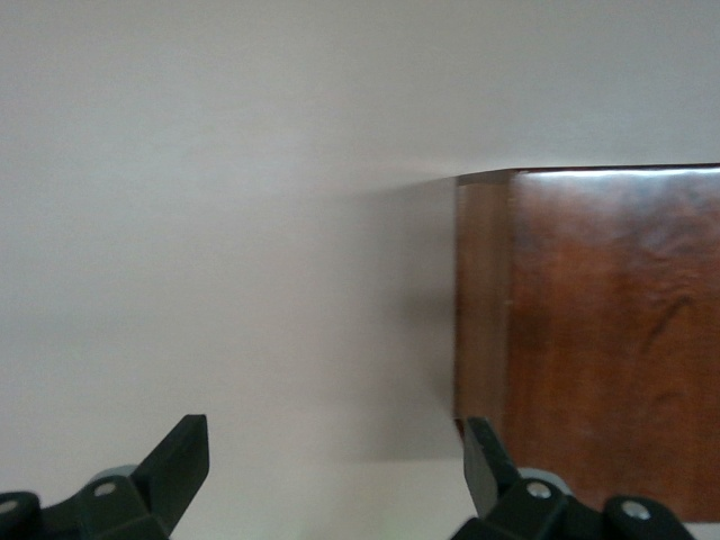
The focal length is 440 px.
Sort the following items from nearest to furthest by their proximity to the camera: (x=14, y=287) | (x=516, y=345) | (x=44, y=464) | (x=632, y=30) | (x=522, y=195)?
(x=522, y=195) < (x=516, y=345) < (x=632, y=30) < (x=14, y=287) < (x=44, y=464)

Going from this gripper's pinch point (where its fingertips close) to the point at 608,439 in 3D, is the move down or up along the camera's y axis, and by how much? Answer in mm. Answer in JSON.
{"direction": "down", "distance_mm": 92}

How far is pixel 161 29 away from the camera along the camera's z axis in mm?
526

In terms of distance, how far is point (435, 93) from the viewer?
1.789ft

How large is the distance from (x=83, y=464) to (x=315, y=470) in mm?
339

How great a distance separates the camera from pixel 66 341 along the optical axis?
1.960 ft

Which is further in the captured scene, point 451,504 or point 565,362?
point 451,504

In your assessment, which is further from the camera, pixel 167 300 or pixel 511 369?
pixel 167 300

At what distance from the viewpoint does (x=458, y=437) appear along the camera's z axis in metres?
0.63

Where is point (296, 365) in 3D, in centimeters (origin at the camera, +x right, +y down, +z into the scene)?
(-9.4, 12.6, 60.9)

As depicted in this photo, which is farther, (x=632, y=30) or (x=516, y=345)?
(x=632, y=30)

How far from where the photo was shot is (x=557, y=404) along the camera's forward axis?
15.61 inches

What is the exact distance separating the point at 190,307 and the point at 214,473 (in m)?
0.25

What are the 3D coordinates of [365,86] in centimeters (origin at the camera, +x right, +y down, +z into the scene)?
(0.2, -23.6, 54.3)

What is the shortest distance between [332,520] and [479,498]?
615 mm

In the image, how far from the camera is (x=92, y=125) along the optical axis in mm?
546

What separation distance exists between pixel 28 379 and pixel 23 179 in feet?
0.91

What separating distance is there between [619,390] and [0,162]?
2.483ft

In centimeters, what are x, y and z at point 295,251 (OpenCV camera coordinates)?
(-9.1, -3.1, 58.0)

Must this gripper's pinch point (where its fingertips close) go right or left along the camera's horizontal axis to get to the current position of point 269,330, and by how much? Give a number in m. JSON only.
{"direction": "left", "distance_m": 0.119}

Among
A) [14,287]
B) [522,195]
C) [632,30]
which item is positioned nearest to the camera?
[522,195]

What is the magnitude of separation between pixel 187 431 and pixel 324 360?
0.48m

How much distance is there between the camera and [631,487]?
41.4 centimetres

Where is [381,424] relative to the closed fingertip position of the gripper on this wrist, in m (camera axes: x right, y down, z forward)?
(0.037, 0.154, 0.464)

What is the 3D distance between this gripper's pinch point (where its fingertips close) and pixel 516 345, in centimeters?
26.6

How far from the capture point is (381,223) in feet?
1.89

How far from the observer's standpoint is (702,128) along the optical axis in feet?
1.83
